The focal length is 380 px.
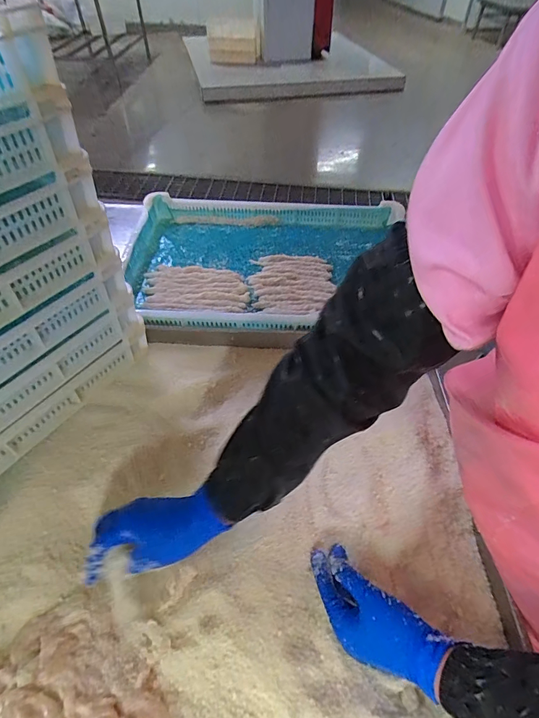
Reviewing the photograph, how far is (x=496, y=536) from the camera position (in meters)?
0.378

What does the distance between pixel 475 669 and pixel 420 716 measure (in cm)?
9.9

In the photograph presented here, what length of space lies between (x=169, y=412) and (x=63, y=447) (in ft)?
0.520

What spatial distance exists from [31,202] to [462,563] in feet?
2.060

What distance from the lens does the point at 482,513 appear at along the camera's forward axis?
0.402m

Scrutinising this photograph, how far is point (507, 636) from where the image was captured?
0.422m

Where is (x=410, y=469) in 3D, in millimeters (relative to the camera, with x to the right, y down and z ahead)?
(196, 154, 533)

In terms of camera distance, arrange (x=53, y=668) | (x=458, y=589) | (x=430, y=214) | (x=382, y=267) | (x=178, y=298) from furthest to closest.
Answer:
(x=178, y=298) > (x=458, y=589) > (x=53, y=668) > (x=382, y=267) > (x=430, y=214)

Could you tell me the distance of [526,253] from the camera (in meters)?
0.232

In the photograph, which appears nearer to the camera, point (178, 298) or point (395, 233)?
point (395, 233)

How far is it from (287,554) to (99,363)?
1.208 feet

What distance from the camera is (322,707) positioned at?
0.376 metres

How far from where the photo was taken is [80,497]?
1.700 feet

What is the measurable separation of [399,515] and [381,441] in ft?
0.350

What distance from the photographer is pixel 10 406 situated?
47.4 centimetres

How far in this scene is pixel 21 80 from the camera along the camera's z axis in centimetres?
33.8

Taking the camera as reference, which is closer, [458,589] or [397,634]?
[397,634]

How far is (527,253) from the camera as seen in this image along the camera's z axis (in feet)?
0.760

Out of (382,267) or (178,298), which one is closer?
(382,267)

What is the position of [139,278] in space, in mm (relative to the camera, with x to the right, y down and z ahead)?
(-266, -165, 781)

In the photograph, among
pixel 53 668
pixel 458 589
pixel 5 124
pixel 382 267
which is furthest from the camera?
pixel 458 589

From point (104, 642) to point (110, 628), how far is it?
13 mm

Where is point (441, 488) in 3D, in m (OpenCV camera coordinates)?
(0.229, 0.172, 0.508)
